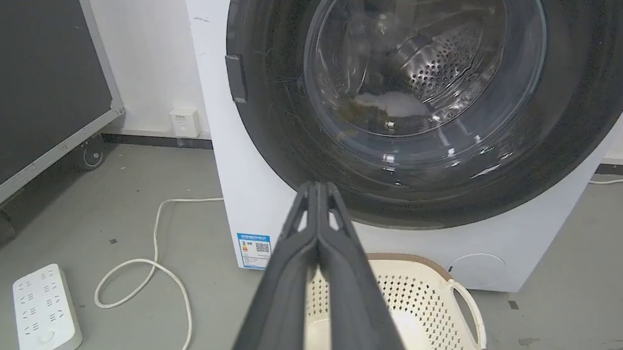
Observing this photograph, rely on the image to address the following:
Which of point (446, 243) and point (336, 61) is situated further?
point (446, 243)

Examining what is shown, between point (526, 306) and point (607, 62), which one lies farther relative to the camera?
point (526, 306)

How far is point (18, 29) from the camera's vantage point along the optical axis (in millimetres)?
733

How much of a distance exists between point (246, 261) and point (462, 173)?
47.0 centimetres

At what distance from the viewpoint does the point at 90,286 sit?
0.694 metres

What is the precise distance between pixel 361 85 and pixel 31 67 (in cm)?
88.0

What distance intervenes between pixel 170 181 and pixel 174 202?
12.0 centimetres

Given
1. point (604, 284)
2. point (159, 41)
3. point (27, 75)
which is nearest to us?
point (604, 284)

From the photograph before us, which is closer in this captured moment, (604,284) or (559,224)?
(559,224)

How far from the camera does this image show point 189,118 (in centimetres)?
110.6

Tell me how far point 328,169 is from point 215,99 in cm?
19.9

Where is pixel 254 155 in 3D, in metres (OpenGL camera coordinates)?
(-0.094, 0.032, -0.505)

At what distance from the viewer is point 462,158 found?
44.2 centimetres

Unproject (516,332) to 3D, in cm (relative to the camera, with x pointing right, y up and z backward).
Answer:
(40.9, -31.8, -58.1)

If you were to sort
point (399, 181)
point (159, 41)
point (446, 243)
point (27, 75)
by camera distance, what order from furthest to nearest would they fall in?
point (159, 41), point (27, 75), point (446, 243), point (399, 181)

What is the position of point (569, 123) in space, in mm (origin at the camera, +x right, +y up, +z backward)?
(323, 64, -359)

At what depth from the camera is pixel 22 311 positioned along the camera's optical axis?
61.2cm

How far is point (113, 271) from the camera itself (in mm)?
726

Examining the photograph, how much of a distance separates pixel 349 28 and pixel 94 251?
2.688 feet

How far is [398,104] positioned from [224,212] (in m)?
0.617

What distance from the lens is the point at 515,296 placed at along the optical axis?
647 millimetres

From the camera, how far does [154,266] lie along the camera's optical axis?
732 mm

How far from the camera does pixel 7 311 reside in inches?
25.24
